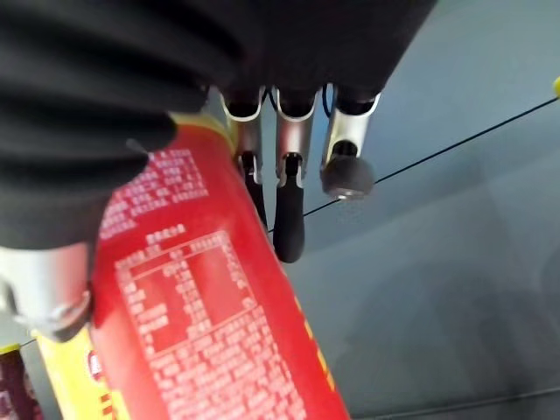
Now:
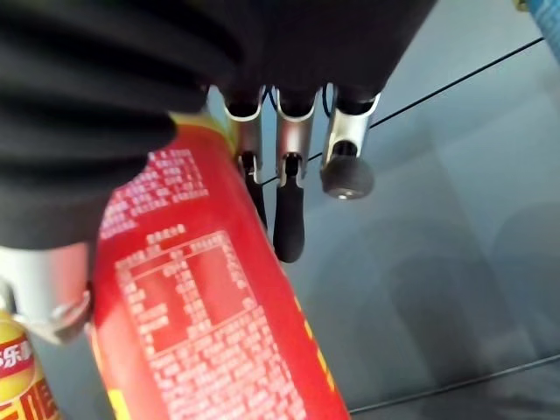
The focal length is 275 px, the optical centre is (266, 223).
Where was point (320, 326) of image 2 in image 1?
[370, 337]
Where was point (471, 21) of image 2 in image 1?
[524, 63]
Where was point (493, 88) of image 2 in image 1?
[545, 128]
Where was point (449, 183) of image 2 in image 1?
[498, 214]
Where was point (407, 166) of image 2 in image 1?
[457, 197]
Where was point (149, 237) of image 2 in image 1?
moved
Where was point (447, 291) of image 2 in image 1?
[493, 314]
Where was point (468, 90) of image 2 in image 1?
[520, 128]
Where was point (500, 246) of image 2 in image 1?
[546, 275]
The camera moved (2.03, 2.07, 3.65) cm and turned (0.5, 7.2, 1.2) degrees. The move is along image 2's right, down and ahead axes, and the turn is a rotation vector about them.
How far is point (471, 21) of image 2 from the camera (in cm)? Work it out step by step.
In image 1: (524, 63)
Lens distortion: small
Without the rotation = (524, 63) rotated by (-0.5, -7.2, -1.2) degrees = (462, 77)
Parallax in y = 77 − 21 = 56 px
Pixels from centre = 77 − 223 = -146 px
Depth = (focal length × move down − pixels from centre × move ahead) / parallax = (275 × 2.07 − (-146) × 3.65) / 56 = (569.25 − (-532.9)) / 56 = 1102.15 / 56 = 19.7 cm
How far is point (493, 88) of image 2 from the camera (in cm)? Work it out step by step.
In image 1: (545, 128)
Lens distortion: small
Without the rotation = (545, 128) rotated by (-0.5, -7.2, -1.2) degrees = (480, 136)
Parallax in y = 136 − 88 = 48 px
Pixels from centre = 136 − 223 = -87 px
Depth = (focal length × move down − pixels from centre × move ahead) / parallax = (275 × 2.07 − (-87) × 3.65) / 48 = (569.25 − (-317.55)) / 48 = 886.8 / 48 = 18.5 cm
